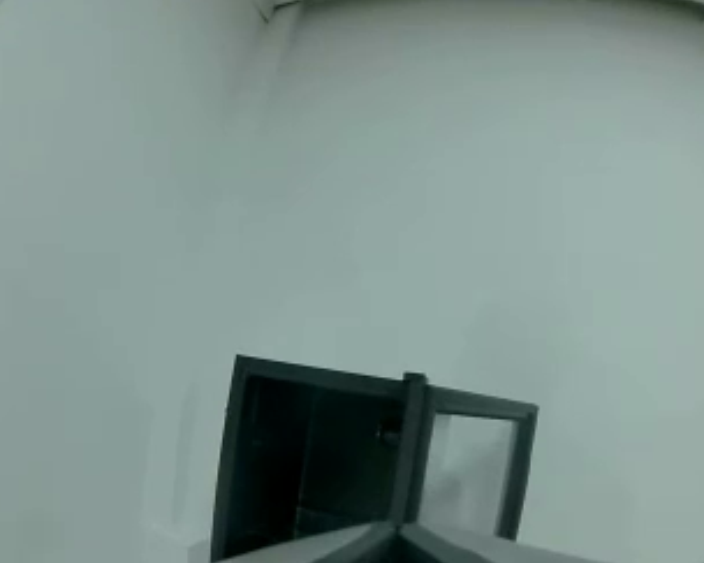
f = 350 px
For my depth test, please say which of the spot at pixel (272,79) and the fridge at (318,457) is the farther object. The spot at pixel (272,79), I'd say.
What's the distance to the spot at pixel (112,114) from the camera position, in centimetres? Estimated at 93.3 centimetres.
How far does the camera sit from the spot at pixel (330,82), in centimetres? Its depth is about 132.5 centimetres.
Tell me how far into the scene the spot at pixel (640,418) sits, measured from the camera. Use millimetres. Depth: 684 millimetres.
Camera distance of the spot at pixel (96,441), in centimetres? 88.3 centimetres from the camera.
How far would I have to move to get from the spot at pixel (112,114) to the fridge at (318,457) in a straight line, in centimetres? 113.7 centimetres
